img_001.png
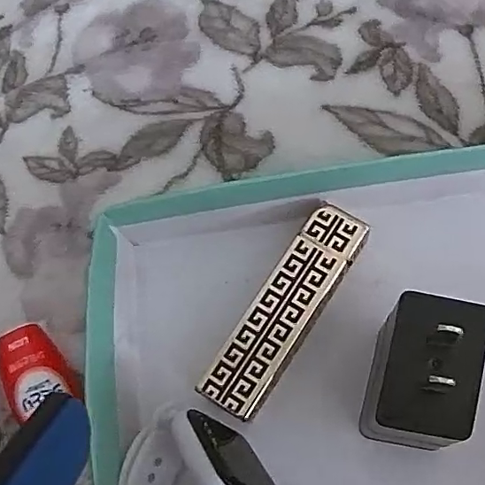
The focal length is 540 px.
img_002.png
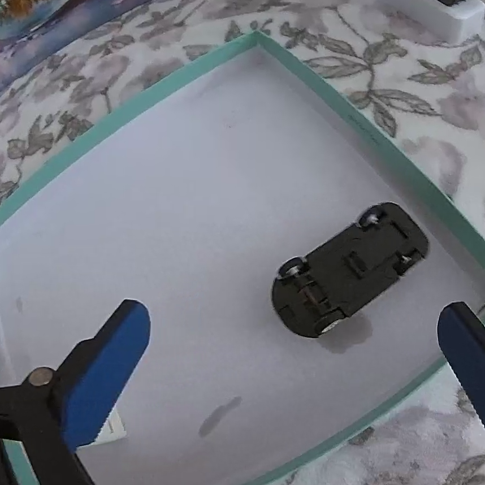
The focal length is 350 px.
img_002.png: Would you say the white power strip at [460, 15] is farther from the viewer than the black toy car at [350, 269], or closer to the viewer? farther
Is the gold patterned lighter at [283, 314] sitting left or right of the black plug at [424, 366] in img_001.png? left
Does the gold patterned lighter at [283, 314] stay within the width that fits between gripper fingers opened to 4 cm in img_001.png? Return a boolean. true
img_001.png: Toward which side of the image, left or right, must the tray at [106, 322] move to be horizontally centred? right
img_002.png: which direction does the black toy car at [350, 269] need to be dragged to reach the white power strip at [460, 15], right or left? right
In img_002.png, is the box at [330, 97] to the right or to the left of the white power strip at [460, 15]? left
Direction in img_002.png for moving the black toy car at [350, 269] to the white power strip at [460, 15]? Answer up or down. up
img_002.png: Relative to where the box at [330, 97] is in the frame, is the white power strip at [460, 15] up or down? up
